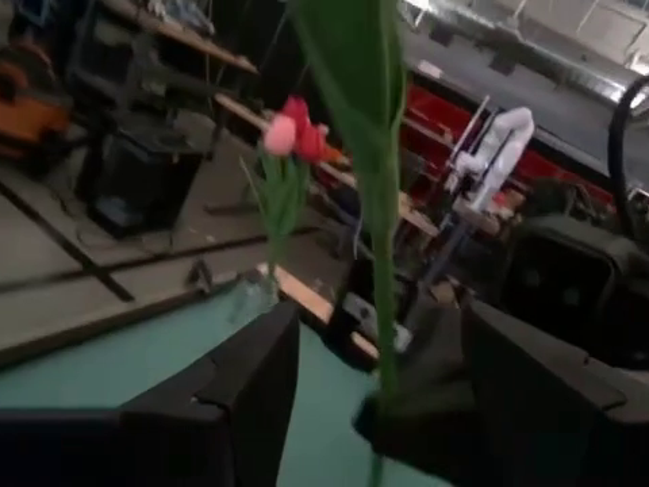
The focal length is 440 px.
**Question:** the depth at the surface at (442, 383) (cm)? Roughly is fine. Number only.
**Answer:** 15

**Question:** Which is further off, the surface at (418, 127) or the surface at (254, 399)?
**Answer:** surface at (418, 127)

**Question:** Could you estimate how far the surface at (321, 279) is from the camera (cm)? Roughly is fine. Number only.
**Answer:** 316

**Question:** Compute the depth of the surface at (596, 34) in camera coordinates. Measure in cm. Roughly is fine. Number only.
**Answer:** 395

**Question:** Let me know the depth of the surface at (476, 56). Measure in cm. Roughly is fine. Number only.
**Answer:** 448

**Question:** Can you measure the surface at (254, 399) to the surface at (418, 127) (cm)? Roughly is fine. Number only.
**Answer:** 401

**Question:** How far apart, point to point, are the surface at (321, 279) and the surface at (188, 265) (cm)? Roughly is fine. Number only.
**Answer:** 100

